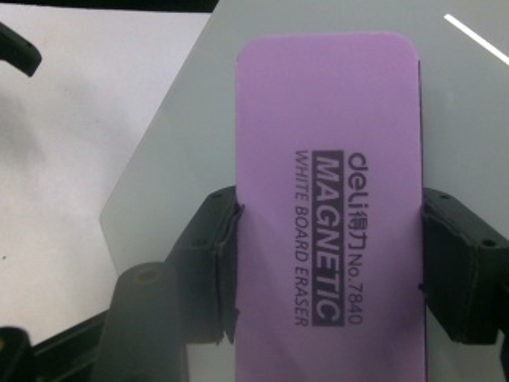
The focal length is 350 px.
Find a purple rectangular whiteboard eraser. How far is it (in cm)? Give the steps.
Pixel: (331, 304)
Endpoints: (245, 206), (420, 206)
Size in pixels = 420 − 245 = 175 px
Physical size ≈ 4.5 cm
Depth = focal length × physical size ÷ size in pixels = 350 × 4.5 ÷ 175 = 9.0 cm
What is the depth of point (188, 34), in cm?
44.7
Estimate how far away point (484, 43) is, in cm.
11.1
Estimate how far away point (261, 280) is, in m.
0.090
